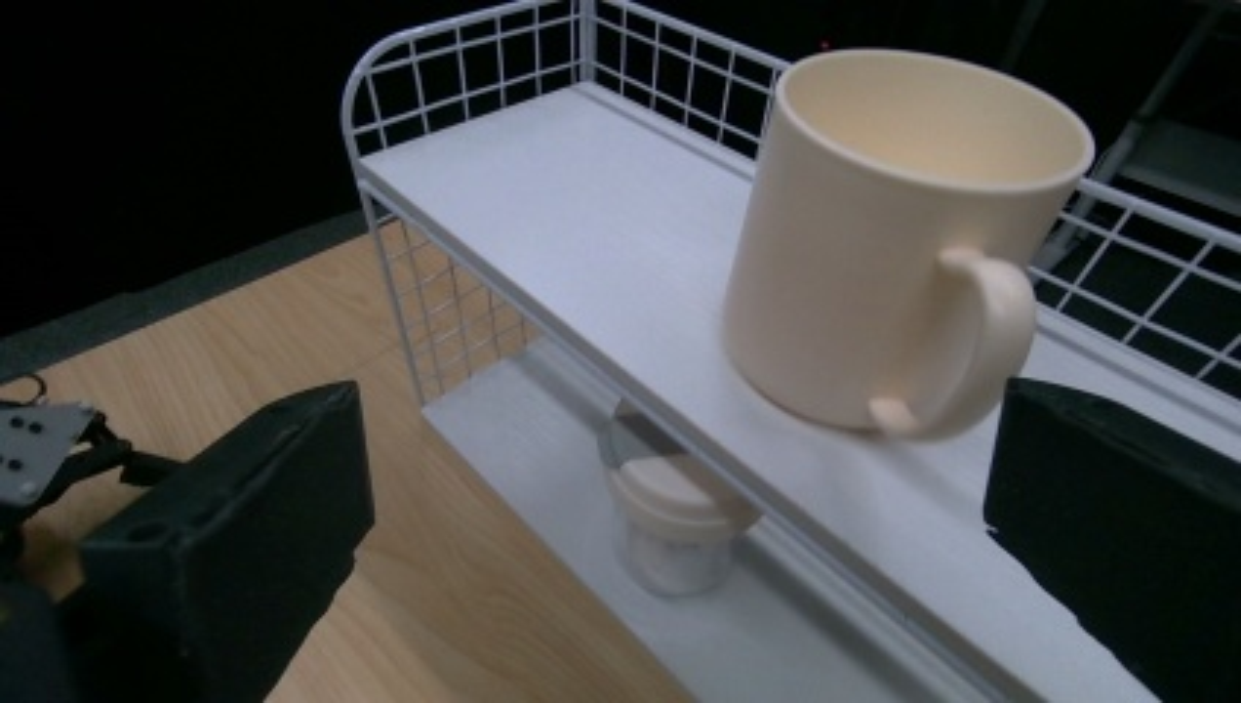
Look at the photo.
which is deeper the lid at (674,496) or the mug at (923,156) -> lid
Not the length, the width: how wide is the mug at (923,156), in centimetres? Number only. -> 7.8
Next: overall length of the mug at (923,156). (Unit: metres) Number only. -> 0.122
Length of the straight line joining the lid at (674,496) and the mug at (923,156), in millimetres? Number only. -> 158
